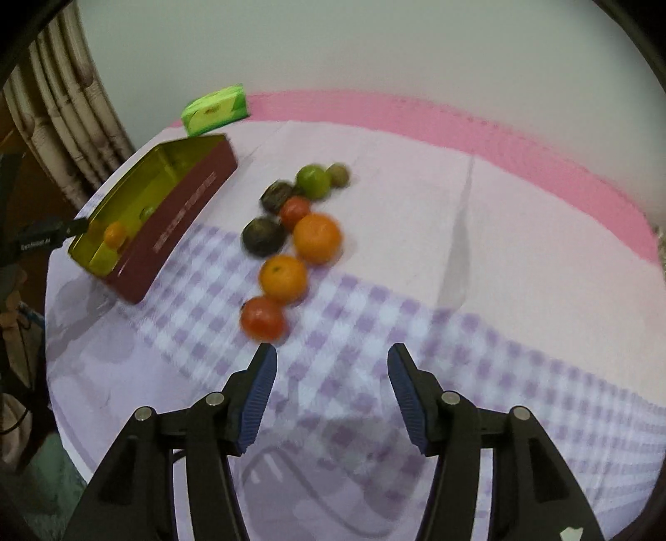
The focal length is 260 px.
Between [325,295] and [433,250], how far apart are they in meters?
0.101

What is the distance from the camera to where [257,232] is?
0.673 ft

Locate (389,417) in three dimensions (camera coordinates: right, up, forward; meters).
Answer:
(0.037, -0.088, 0.147)

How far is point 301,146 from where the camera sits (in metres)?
0.316

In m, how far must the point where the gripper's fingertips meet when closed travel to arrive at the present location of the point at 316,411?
0.056

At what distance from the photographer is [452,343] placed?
0.527ft

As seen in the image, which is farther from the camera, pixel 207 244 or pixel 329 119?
pixel 329 119

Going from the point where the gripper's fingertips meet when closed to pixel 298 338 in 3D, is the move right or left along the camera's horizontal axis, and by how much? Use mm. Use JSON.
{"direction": "left", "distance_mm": 25}

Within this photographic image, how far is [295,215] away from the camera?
0.704 ft

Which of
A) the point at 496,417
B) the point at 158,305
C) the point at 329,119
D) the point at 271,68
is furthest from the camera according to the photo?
the point at 271,68

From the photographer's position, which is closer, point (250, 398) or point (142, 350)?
point (250, 398)

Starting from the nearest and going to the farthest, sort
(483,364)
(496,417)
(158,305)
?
(496,417) < (483,364) < (158,305)

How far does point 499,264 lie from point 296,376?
19.5 centimetres

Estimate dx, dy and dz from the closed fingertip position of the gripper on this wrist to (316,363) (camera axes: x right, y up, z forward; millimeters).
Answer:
(-12, -20, 41)

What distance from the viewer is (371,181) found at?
0.263m

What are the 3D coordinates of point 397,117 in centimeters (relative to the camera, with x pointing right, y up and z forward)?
(10.6, 26.7, 34.4)

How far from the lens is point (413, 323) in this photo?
0.178m

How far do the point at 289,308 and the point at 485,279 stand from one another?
0.164m

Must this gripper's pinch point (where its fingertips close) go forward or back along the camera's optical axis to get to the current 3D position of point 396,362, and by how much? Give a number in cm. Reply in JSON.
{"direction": "back", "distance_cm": 2.7}

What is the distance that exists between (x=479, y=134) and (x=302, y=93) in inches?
14.48

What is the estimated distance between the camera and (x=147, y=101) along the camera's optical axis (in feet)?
1.861

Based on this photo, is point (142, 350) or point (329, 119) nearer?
point (142, 350)

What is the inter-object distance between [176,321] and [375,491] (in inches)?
8.05

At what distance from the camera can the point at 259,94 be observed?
1.570 feet

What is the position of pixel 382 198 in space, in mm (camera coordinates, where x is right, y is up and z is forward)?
(51, 84, 247)

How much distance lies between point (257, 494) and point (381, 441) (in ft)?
0.309

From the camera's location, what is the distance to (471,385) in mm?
146
